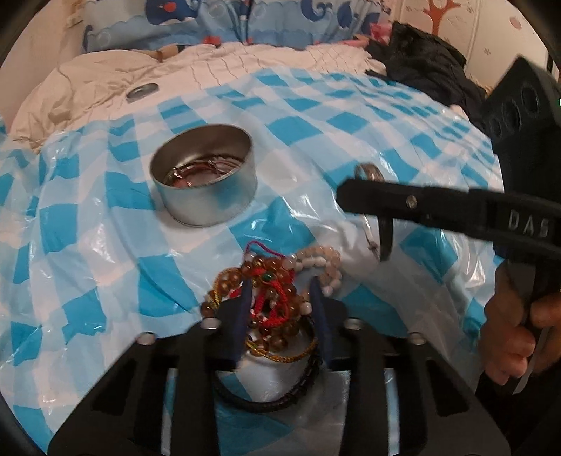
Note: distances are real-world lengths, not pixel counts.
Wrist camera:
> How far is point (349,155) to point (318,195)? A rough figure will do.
In the real scene, point (349,155) and point (318,195) are separated by 7 centimetres, point to point.
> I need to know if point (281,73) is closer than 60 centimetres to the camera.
Yes
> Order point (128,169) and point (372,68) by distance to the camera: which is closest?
Weighing point (128,169) against point (372,68) for camera distance, the nearer is point (128,169).
